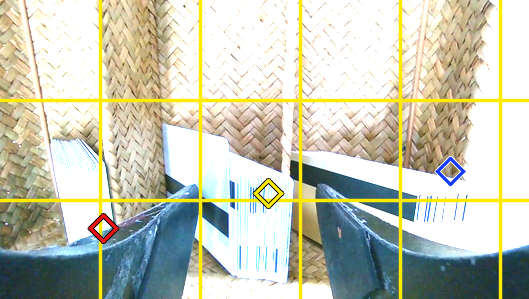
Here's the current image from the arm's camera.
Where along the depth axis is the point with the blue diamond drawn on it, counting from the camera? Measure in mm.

134 mm

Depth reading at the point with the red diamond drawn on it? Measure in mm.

132 mm

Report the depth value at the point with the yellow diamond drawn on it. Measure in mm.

121 mm

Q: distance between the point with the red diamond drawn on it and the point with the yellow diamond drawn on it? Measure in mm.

84 mm

